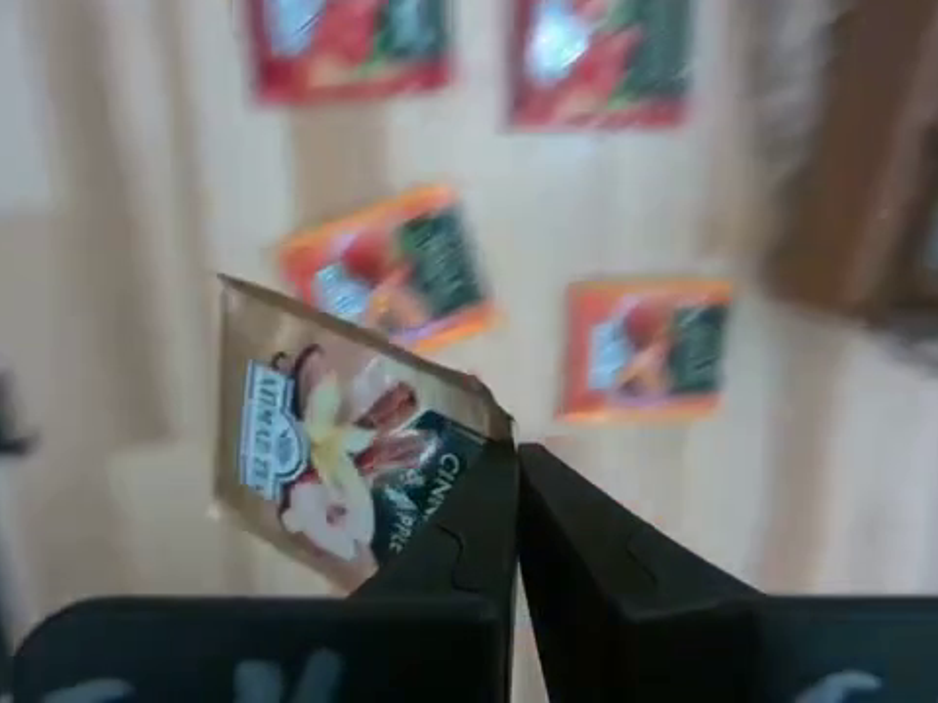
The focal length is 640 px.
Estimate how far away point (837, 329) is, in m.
0.307
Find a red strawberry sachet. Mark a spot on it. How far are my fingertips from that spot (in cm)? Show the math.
Where the fingertips would meet: pixel (515, 464), depth ~ 10.9 cm
Red strawberry sachet: pixel (341, 49), depth ~ 23.7 cm
Ahead = object depth - fingertip depth = 23.7 - 10.9 = 12.8 cm
Right of the fingertips ~ -5.3 cm
Down from the fingertips ~ -13.4 cm
Total distance = sqrt(ahead**2 + right**2 + down**2) = sqrt(12.8**2 + (-5.3)**2 + (-13.4)**2) = 19.3 cm
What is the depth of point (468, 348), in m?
0.278
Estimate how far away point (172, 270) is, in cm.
24.9
